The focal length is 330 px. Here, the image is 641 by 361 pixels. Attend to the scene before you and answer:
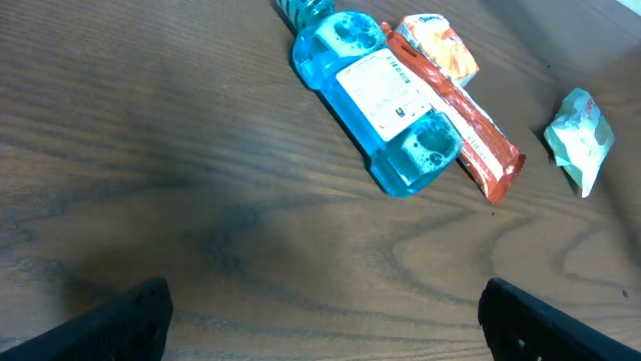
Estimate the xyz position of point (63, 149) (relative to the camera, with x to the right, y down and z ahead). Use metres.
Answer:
(-0.126, -0.015, 0.157)

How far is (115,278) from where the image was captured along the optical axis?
0.489ft

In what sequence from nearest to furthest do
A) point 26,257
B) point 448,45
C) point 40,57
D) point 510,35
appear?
point 26,257 → point 40,57 → point 448,45 → point 510,35

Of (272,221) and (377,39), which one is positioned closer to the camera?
(272,221)

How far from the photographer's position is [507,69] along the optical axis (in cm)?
38.4

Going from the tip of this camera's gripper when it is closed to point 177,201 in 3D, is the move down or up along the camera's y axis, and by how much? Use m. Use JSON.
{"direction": "up", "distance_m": 0.023}

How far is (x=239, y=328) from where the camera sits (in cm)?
16.5

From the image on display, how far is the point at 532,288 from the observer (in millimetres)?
272

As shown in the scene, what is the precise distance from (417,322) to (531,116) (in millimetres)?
290

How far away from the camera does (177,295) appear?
0.517ft

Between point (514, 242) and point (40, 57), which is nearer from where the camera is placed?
point (40, 57)

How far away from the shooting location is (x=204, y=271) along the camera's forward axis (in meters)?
0.167

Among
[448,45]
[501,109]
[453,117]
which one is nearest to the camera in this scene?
[453,117]

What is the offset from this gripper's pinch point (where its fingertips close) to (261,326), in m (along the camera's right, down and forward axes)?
(-0.031, 0.042, 0.074)

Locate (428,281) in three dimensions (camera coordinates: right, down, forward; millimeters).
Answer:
(74, 70, 227)

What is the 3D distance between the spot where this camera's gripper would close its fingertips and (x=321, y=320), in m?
0.100

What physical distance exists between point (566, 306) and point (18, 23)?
17.10 inches

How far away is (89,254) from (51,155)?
5.1 centimetres

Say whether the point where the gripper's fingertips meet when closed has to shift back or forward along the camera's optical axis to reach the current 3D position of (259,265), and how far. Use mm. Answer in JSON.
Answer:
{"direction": "forward", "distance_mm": 84}

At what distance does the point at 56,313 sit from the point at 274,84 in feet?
0.563

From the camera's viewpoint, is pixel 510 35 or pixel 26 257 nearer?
pixel 26 257

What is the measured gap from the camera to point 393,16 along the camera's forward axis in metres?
0.319

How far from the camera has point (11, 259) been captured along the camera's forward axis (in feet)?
0.445

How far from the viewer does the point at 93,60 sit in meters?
0.178

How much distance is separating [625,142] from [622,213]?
0.461 feet

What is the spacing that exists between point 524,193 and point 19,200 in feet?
1.220

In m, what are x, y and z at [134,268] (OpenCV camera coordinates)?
(-0.089, 0.041, 0.153)
